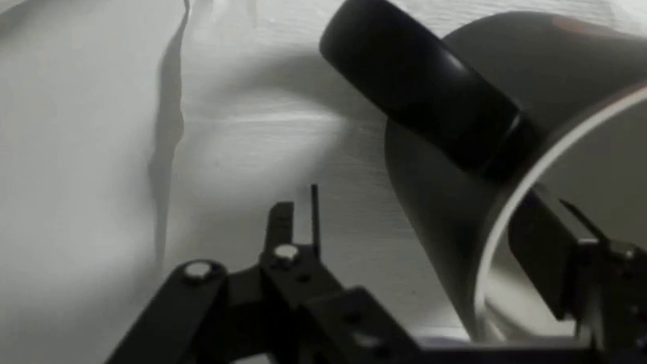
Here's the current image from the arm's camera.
Question: Report the depth value at pixel (25, 172).
Answer: 18 cm

Question: What's the z-distance of pixel (546, 2) from the camera?
Answer: 18 cm

Question: What's the additional depth of pixel (120, 316) compared with pixel (644, 291)?
Answer: 11 cm

